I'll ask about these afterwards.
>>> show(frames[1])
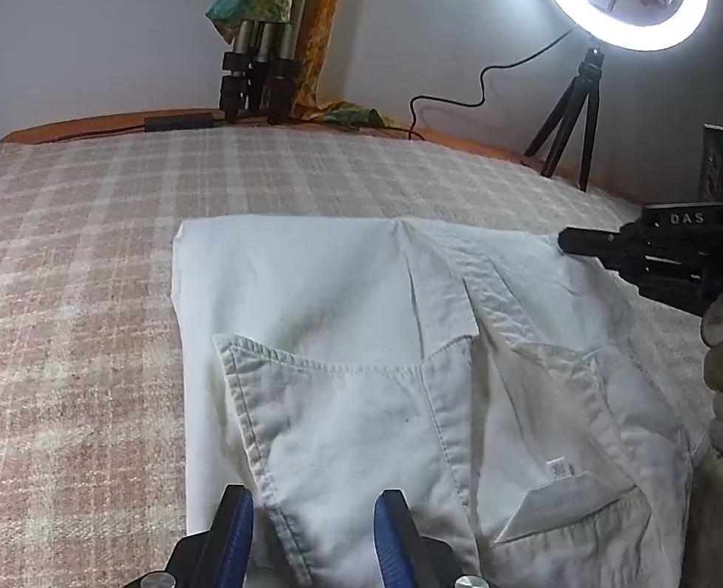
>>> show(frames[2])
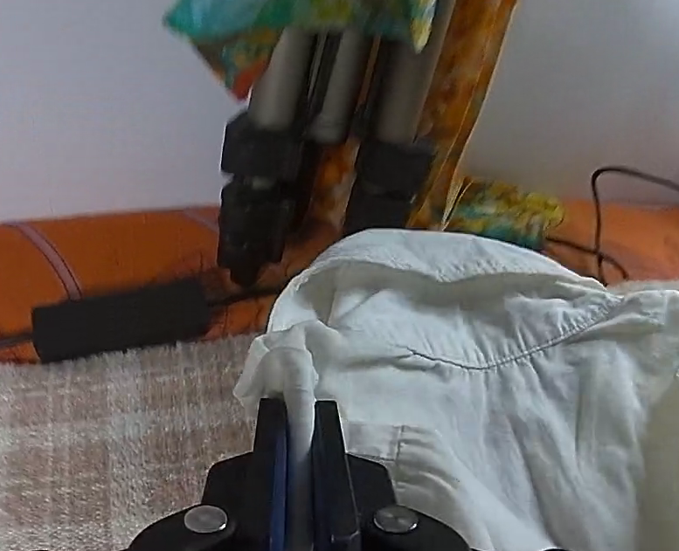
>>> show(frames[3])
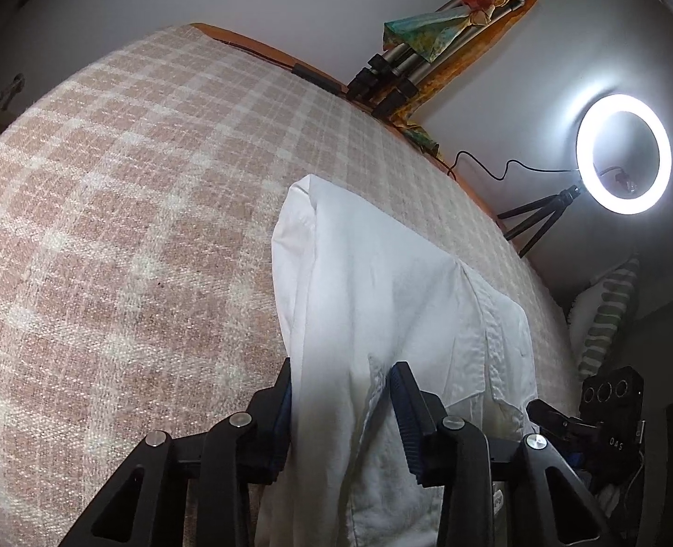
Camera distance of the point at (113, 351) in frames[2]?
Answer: roughly 18.9 cm
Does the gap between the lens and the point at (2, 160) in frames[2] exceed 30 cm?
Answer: nope
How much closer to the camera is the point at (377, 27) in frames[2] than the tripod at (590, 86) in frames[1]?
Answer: 36.9 cm
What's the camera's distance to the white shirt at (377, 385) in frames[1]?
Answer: roughly 14.6 cm
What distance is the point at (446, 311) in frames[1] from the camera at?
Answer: roughly 17.7 cm
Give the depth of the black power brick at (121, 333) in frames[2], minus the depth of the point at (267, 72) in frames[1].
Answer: -24.1 cm
